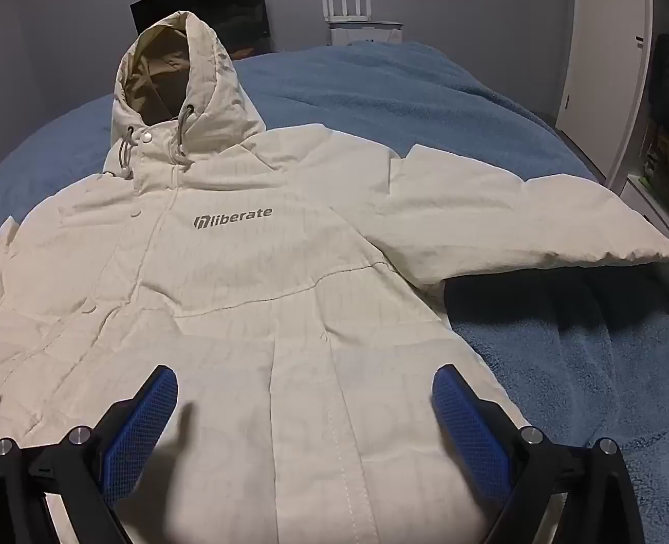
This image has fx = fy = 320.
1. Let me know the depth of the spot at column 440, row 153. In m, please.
About 0.325 m
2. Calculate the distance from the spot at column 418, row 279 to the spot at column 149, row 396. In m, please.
About 0.174 m
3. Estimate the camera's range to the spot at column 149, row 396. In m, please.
About 0.086 m
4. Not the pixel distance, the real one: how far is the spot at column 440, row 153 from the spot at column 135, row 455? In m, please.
About 0.365 m
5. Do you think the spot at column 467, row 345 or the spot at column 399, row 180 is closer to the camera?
The spot at column 467, row 345
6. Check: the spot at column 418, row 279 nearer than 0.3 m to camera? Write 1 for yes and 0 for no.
1
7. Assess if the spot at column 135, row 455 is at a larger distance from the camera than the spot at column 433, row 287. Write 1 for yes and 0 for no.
0
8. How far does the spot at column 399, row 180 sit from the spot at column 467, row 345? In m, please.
About 0.183 m
